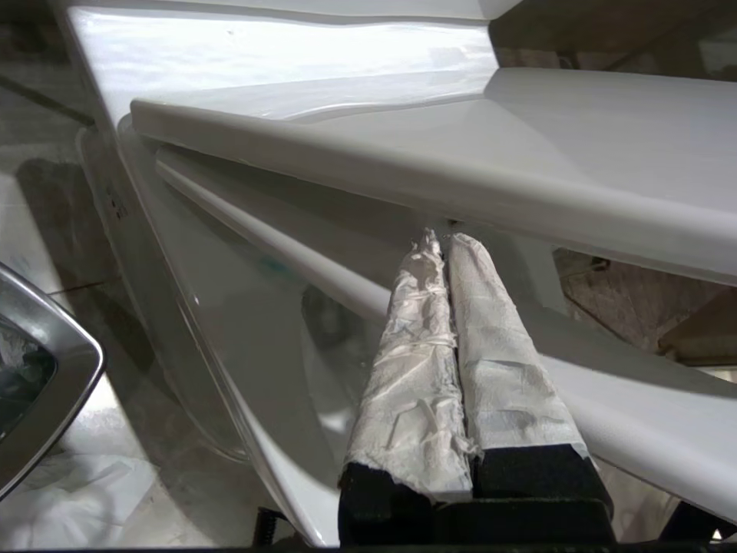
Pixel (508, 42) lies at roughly 1.149 metres from the camera.
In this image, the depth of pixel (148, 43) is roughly 0.353 metres.
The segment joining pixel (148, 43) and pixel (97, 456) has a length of 0.538 metres.
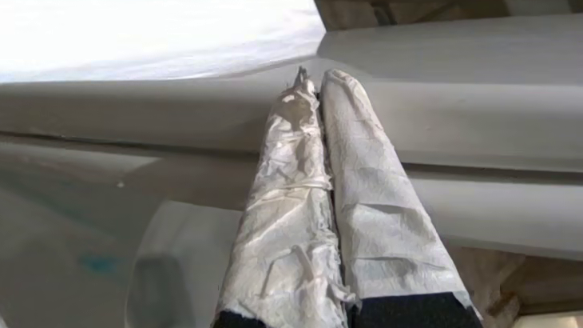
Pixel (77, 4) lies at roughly 0.355 metres from the camera.
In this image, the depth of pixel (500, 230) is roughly 0.155 metres.
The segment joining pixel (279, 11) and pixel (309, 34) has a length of 0.039 metres.
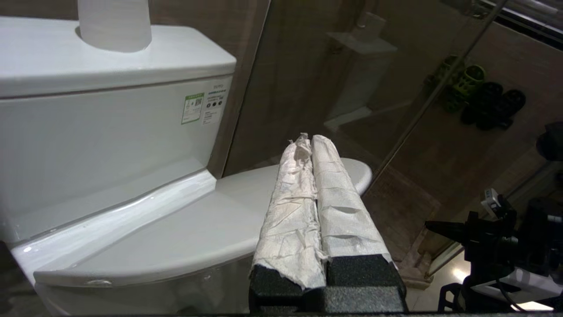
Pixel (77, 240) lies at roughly 0.516 metres from the camera.
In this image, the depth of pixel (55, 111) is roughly 0.378 metres.
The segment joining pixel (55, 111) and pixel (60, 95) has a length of 0.024 metres.
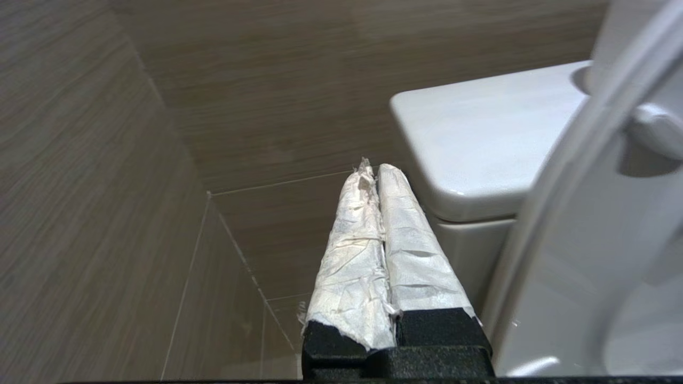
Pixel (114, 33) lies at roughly 0.351 metres from the camera.
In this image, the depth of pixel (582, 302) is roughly 0.256 metres.
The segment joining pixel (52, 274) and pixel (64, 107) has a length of 0.128 metres.
